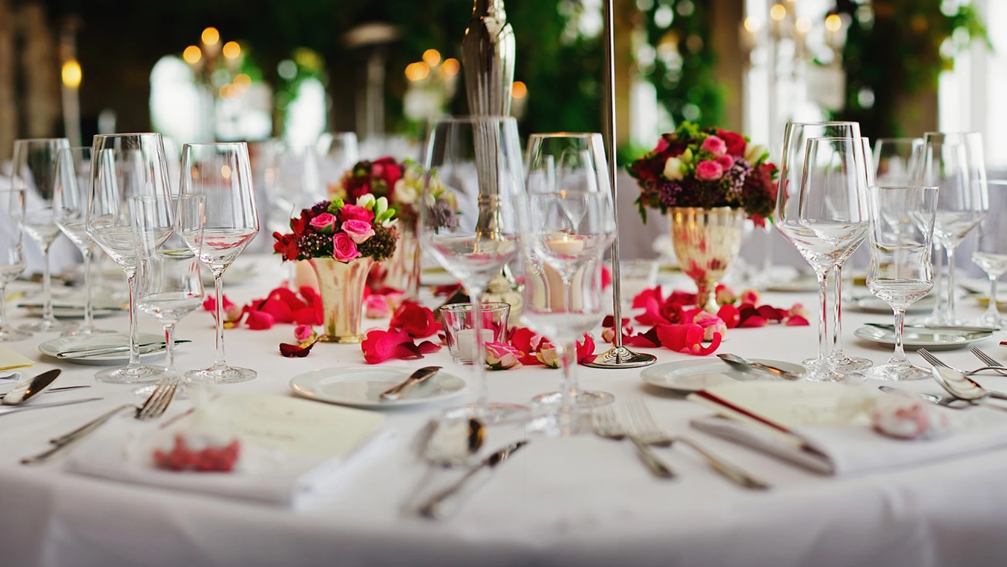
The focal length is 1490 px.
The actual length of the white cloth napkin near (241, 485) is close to 0.23 metres.
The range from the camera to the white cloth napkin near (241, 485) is 1.05 metres.
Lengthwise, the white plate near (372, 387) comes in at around 0.15 metres.
